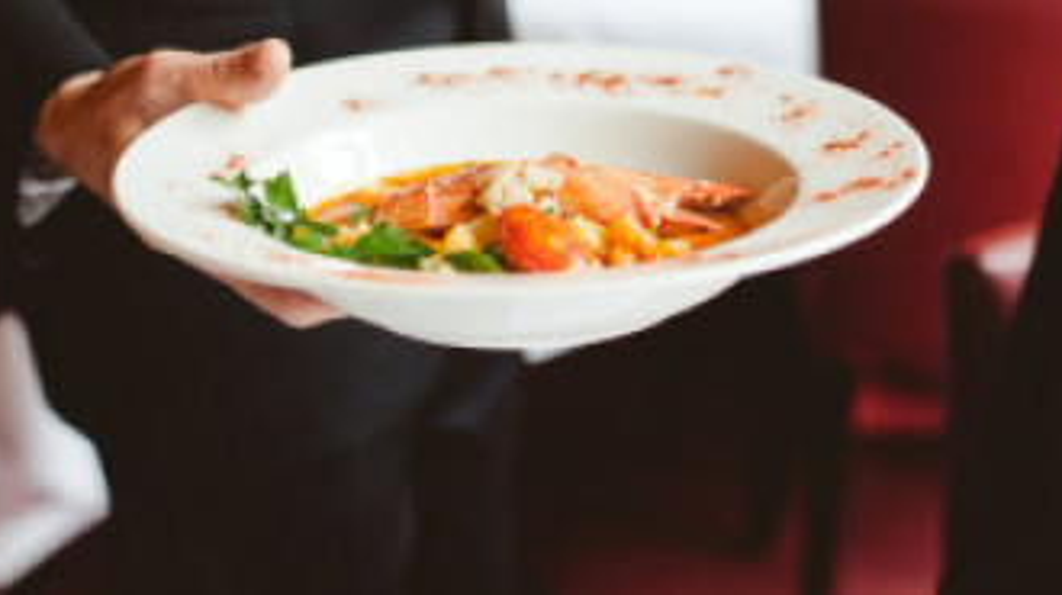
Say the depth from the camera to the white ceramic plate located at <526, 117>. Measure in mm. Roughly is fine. 931
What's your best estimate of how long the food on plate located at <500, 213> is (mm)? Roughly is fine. 177
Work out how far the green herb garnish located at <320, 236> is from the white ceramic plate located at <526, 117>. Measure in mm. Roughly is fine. 124
